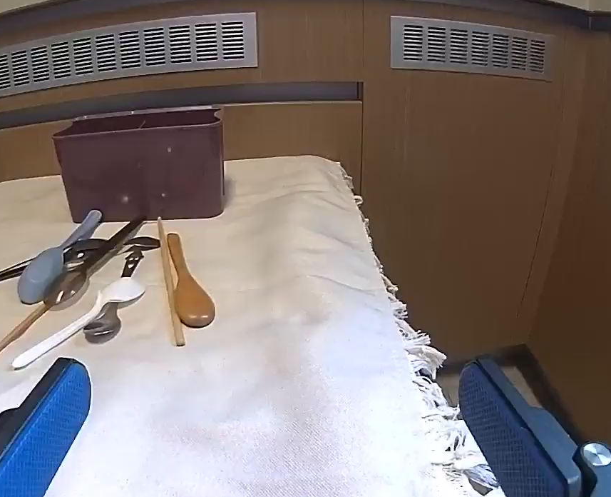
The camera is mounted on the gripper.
The nearer to the camera, of point (505, 249) and point (427, 439), is point (427, 439).
In camera coordinates, point (217, 40) has a depth of 55.3cm.
Relative to the camera, point (507, 28) sits at a depth of 57.4cm.
